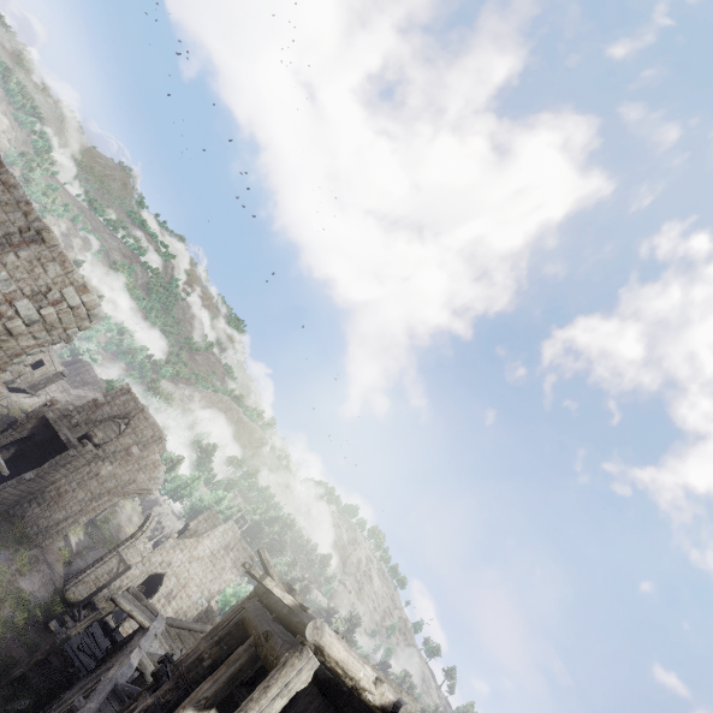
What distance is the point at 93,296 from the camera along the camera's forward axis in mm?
12642

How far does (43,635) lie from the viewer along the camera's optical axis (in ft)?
74.3

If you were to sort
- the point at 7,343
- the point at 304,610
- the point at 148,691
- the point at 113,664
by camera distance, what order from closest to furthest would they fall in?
the point at 304,610
the point at 148,691
the point at 7,343
the point at 113,664

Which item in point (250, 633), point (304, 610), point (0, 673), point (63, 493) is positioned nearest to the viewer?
point (304, 610)

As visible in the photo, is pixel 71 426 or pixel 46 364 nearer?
pixel 71 426

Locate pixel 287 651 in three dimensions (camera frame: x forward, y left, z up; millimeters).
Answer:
(5917, 1040, -4487)

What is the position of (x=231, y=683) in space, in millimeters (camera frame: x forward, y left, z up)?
(7102, 2273, -5958)

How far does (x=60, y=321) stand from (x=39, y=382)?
94.3 feet

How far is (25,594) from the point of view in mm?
21990

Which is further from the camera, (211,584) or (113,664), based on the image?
(211,584)

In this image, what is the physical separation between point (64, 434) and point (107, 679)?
2010cm

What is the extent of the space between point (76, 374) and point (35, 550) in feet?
167

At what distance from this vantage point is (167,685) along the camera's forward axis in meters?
8.46

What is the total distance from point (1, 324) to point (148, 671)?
46.3 feet

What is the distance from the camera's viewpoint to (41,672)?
805 inches

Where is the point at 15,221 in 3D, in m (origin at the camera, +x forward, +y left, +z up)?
(12.45, 10.86, 4.29)

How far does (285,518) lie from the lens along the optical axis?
248 feet

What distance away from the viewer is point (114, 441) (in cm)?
3213

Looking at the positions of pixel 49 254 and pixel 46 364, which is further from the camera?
pixel 46 364

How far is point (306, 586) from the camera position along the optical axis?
74.6 metres

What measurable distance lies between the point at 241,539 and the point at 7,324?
2747 cm

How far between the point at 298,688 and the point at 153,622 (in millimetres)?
20157

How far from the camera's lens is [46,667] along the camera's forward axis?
2101 cm
